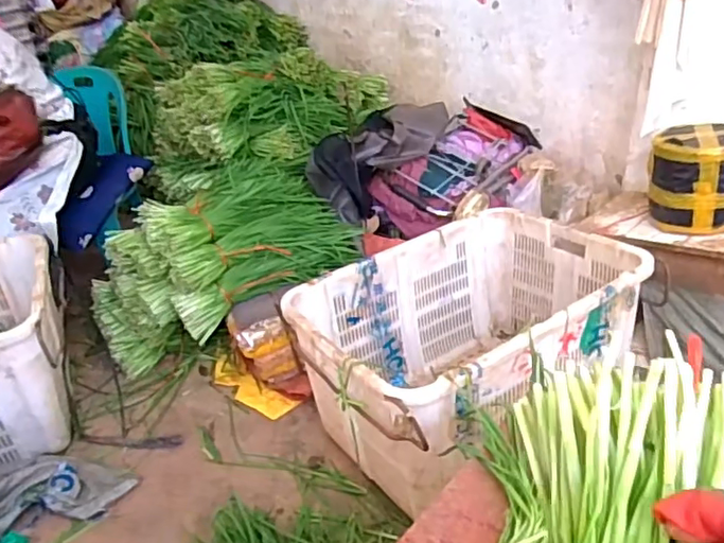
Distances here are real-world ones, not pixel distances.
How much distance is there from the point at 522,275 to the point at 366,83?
1075 millimetres

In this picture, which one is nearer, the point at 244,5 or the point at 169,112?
the point at 169,112

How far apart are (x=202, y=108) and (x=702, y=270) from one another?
148.2 cm

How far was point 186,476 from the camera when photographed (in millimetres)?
1320

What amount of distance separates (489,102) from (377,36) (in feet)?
1.82

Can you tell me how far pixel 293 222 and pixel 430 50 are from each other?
42.55 inches

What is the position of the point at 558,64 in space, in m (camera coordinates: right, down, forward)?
(0.633, -0.669, 1.997)

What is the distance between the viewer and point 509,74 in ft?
6.99

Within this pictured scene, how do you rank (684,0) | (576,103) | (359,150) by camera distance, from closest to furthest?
(684,0)
(359,150)
(576,103)

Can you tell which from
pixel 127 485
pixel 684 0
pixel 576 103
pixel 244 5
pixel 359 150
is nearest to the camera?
pixel 127 485

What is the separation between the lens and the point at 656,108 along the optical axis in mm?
1562

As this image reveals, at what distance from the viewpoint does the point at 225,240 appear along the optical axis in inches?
61.95

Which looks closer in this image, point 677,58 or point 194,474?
point 194,474

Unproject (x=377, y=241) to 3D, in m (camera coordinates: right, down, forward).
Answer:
(0.047, -0.089, 1.821)

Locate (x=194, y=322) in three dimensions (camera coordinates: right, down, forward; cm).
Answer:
(-41.7, 12.8, 154.1)

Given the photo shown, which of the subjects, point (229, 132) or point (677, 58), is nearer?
point (677, 58)

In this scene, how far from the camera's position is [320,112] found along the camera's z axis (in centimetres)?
210.0

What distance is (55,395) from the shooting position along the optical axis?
4.482 feet

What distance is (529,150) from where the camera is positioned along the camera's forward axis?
6.750 ft

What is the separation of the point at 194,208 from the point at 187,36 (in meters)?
1.06

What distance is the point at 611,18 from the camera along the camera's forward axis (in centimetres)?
185.8

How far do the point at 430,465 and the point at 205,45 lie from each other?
6.179 ft

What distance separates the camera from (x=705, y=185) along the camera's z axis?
1.42m
